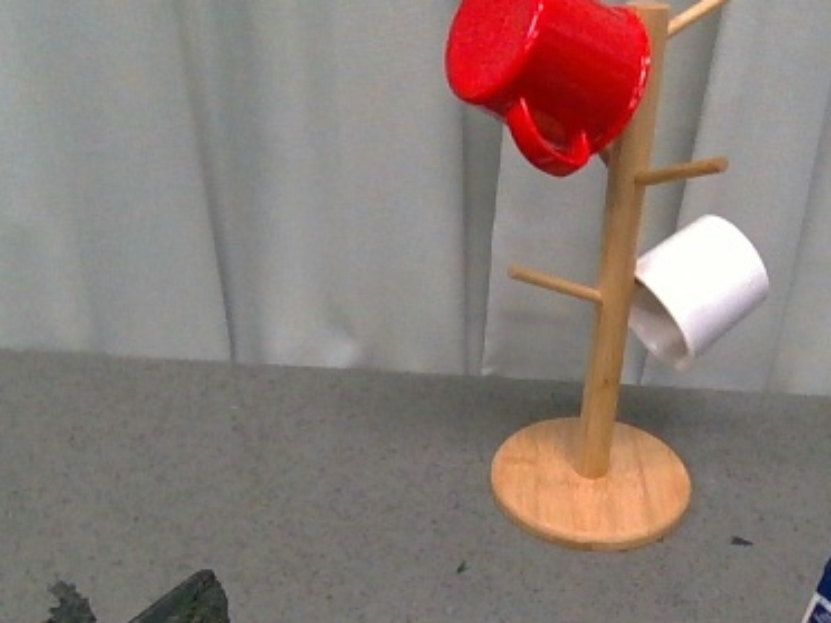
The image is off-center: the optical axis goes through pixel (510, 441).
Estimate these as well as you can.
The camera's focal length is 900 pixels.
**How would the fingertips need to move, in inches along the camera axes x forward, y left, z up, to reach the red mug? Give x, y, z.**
[10.7, -0.2, 7.2]

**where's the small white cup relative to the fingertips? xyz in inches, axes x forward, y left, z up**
[15.6, -3.8, 4.1]

